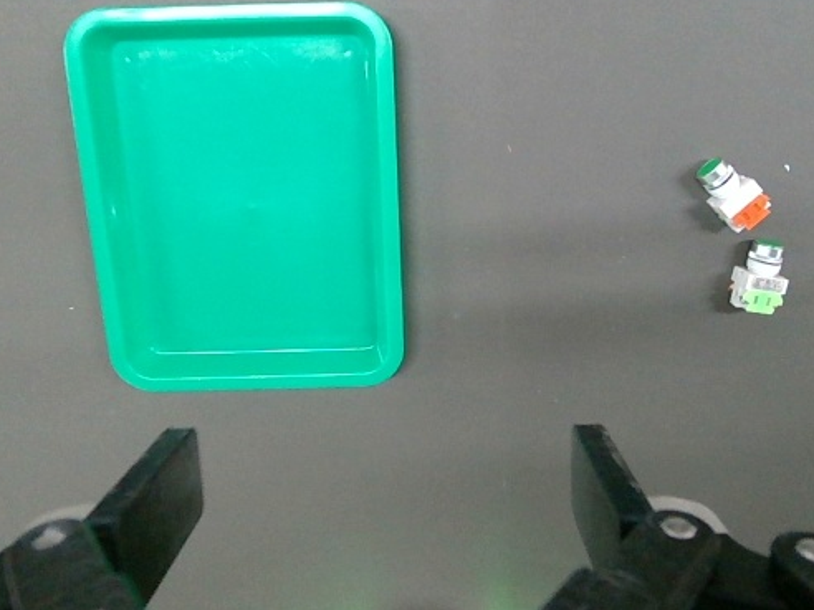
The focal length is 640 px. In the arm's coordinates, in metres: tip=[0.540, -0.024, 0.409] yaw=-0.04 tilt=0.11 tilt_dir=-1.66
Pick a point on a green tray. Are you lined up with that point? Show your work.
Green tray: pixel (234, 124)
Going straight down, the gripper lands at: (419, 204)
Offset right in the picture ≈ -0.158 m
Offset up in the picture ≈ 0.074 m
Picture right, in the arm's axes = (cos(yaw), sin(yaw)) = (cos(-0.04), sin(-0.04)) = (0.999, -0.040)
Picture up, in the arm's axes = (-sin(yaw), cos(yaw)) = (0.040, 0.999)
Move = offset right × picture right + offset up × picture up = -0.158 × (0.999, -0.040) + 0.074 × (0.040, 0.999) = (-0.155, 0.080) m
New position = tip + move = (0.540, -0.024) + (-0.155, 0.080) = (0.385, 0.056) m
Distance to move = √((-0.155)² + 0.080²) = 0.174 m
Lined up (within 0.02 m)? 0.174 ≥ 0.02, so no
